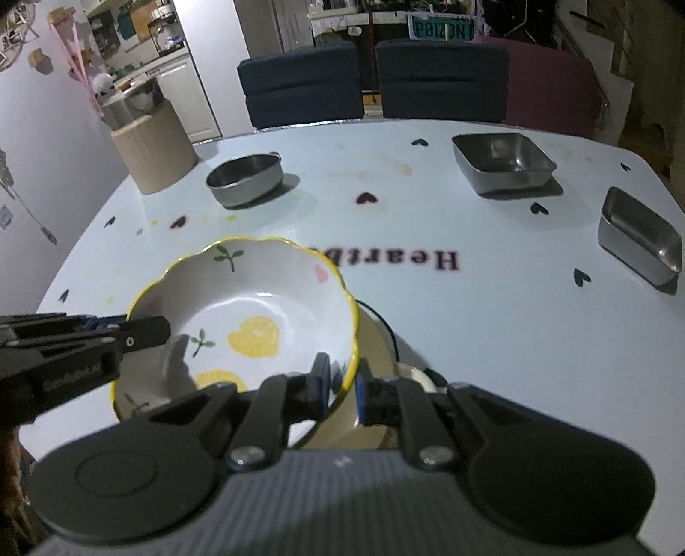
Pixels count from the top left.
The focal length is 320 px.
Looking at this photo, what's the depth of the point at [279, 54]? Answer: approximately 75 centimeters
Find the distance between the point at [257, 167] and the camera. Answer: approximately 46 centimeters
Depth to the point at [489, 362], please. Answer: approximately 26 centimeters
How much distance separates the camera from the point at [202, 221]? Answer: approximately 44 centimeters
